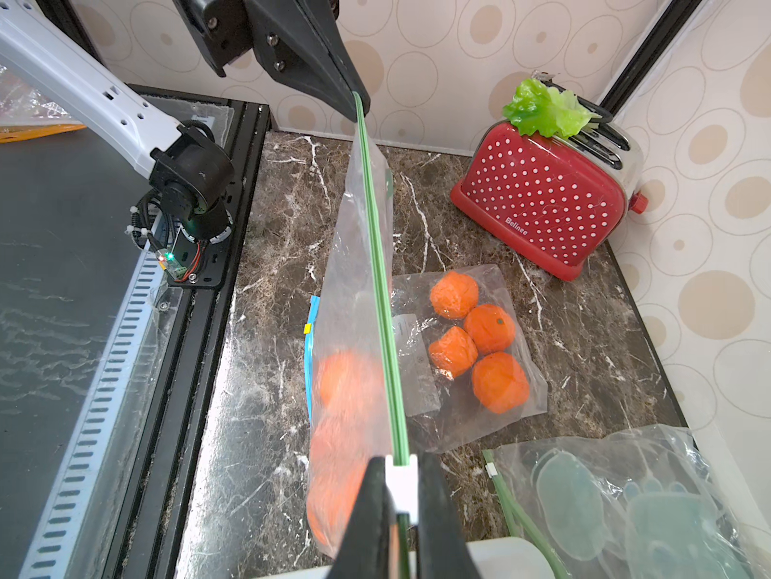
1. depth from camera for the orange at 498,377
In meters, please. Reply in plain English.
Relative to the camera, the orange at 498,377 sits at a depth of 0.423 meters.
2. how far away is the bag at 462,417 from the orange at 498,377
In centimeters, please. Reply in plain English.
The vector from the orange at 498,377 to the bag at 462,417 has a length of 7.9 centimeters.
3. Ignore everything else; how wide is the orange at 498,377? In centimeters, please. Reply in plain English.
The width across the orange at 498,377 works out to 7.1 centimeters.
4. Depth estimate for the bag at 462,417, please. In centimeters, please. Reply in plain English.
The bag at 462,417 has a depth from the camera of 45.5 centimeters.
